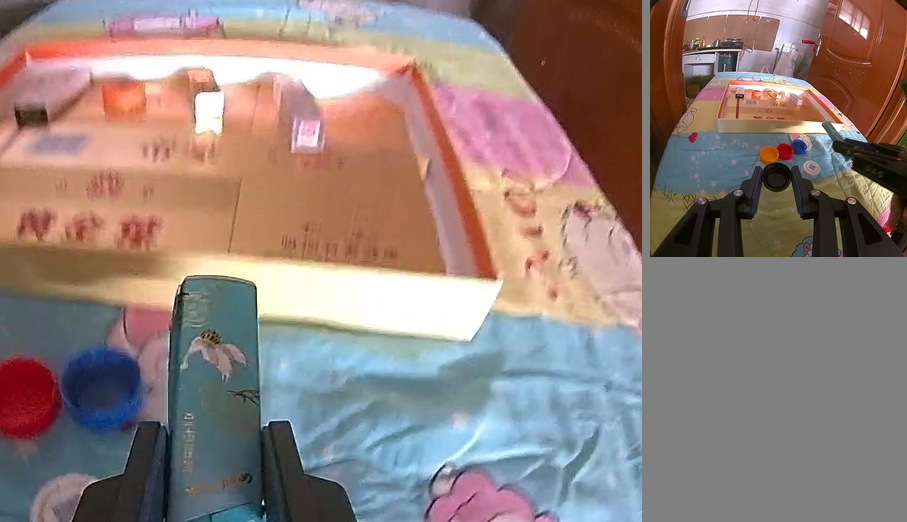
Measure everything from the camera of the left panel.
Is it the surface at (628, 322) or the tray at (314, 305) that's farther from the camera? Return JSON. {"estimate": "surface at (628, 322)"}
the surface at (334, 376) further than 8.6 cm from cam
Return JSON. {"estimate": true}
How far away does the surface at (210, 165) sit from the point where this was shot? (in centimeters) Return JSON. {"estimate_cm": 28.2}
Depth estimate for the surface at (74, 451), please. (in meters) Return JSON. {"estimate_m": 0.160}
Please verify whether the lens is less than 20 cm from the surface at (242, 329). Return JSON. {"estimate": true}
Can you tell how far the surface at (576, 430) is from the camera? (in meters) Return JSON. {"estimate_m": 0.196}
